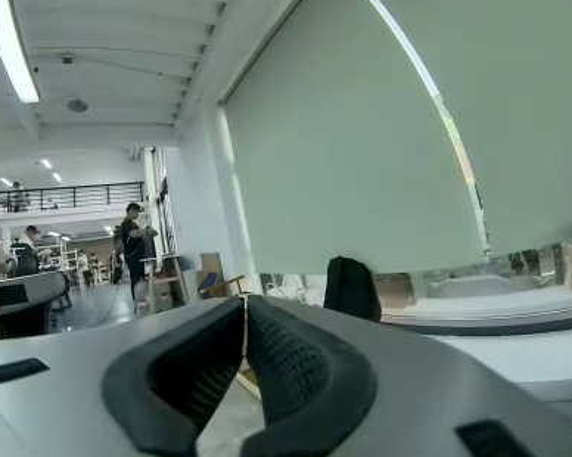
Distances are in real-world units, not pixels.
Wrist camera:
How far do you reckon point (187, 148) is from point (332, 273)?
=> Estimated: 2.313 metres.
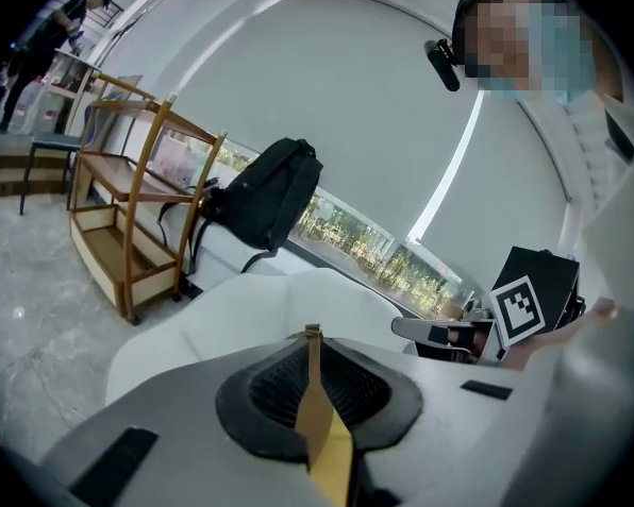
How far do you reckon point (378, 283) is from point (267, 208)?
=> Estimated: 0.787 metres.
